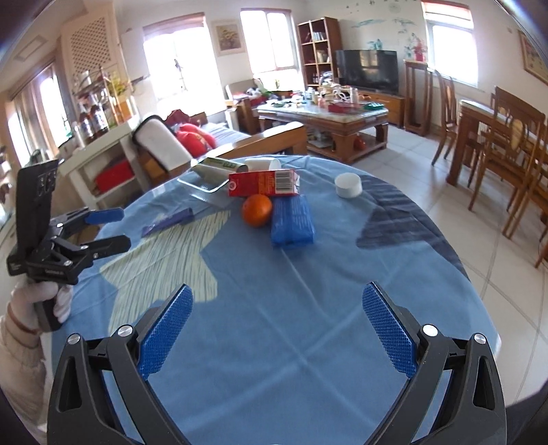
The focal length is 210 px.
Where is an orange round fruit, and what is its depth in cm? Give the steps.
Position in the image: (257, 210)
Edge pixels: (257, 194), (257, 227)
Apparent size = 227 - 194 = 33 px
Actual size ≈ 4.0 cm
Depth = focal length × actual size / apparent size = 210 × 4.0 / 33 = 25.5 cm
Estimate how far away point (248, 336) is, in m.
0.158
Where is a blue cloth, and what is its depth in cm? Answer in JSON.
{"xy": [394, 267], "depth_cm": 17.9}
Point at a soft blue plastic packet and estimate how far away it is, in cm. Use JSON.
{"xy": [291, 219], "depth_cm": 22.7}
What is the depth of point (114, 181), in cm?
94.8
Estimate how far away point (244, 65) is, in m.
2.964
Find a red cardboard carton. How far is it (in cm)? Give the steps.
Position in the image: (264, 183)
Edge pixels: (228, 184), (298, 182)
Apparent size = √((298 - 228)² + (184 - 182)²) = 70 px
Actual size ≈ 9.1 cm
Depth = focal length × actual size / apparent size = 210 × 9.1 / 70 = 27.3 cm
